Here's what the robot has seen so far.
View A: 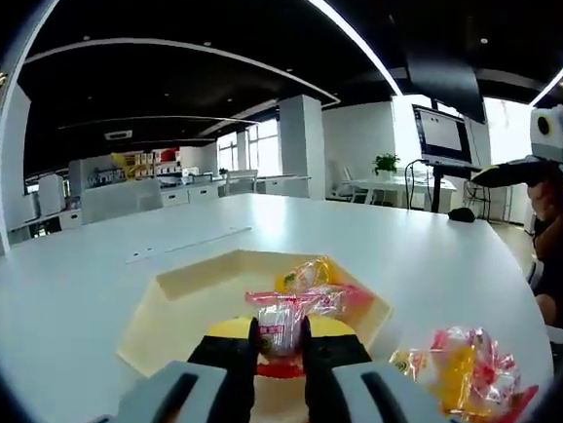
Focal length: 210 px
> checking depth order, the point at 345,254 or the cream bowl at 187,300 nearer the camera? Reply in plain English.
The cream bowl at 187,300, I think.
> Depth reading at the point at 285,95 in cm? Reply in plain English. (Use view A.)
I'd estimate 409 cm.
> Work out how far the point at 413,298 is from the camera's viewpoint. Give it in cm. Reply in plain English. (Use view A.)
17 cm, roughly.
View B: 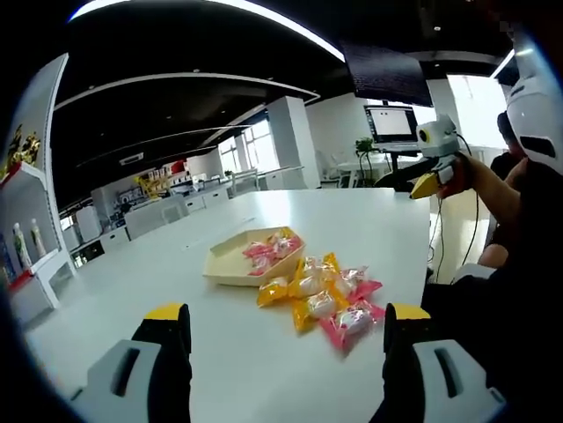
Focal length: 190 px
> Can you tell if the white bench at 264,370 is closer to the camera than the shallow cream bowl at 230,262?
yes
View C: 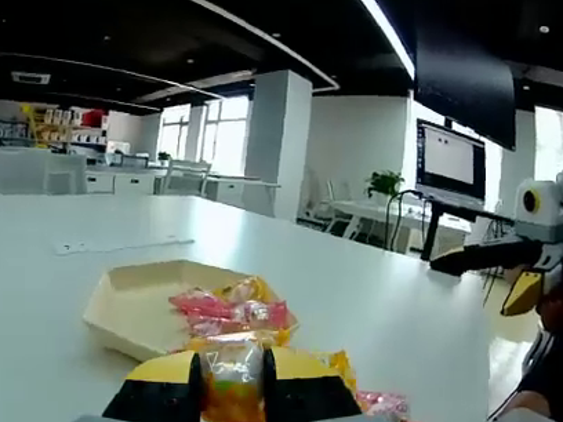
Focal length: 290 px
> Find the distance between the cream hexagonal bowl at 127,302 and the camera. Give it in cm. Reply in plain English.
It's about 28 cm away.
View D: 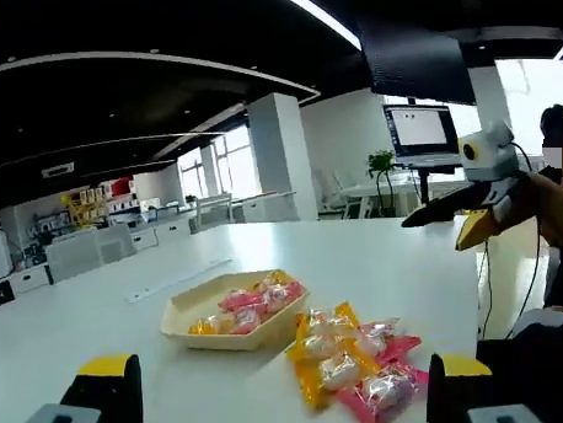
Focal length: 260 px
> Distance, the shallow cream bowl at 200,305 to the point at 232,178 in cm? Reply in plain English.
528 cm
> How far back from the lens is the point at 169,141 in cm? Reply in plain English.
I'd say 537 cm.
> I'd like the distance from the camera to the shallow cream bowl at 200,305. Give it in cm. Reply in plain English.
The camera is 39 cm from the shallow cream bowl at 200,305.
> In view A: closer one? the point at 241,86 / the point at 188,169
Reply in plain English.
Should be the point at 241,86.
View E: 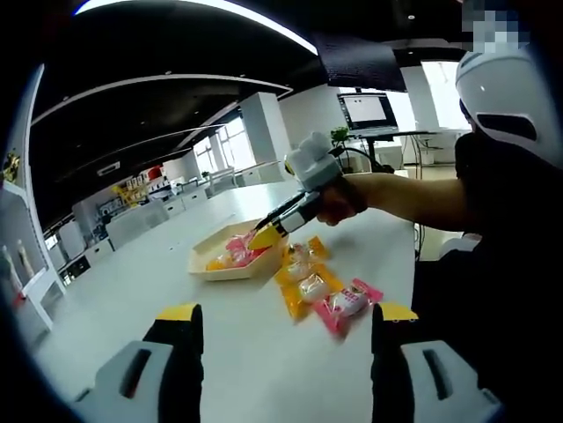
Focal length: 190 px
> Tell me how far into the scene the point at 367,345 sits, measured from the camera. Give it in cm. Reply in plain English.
13 cm, roughly.
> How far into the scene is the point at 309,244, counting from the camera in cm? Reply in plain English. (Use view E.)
It's 30 cm away.
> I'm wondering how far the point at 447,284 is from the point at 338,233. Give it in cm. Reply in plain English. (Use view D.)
It comes to 44 cm.
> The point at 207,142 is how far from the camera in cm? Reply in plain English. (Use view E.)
Close to 526 cm.
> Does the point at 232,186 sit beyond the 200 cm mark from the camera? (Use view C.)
yes
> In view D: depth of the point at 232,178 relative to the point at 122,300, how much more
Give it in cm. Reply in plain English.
Close to 504 cm.
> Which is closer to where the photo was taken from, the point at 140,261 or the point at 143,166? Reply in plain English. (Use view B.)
Going with the point at 140,261.
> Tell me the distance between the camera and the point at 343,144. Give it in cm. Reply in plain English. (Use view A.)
Estimated at 464 cm.
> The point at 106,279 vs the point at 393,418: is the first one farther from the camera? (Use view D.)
yes
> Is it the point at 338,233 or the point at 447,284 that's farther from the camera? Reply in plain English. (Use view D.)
The point at 338,233, it's more distant.
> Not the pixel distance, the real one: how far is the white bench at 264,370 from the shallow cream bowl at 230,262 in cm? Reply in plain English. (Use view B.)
Just about 26 cm.
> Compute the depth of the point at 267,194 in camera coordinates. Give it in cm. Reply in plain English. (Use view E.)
Somewhere near 83 cm.
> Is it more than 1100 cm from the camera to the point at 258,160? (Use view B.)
no
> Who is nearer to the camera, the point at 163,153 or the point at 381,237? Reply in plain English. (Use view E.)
Should be the point at 381,237.
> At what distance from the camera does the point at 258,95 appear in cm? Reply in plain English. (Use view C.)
I'd say 442 cm.
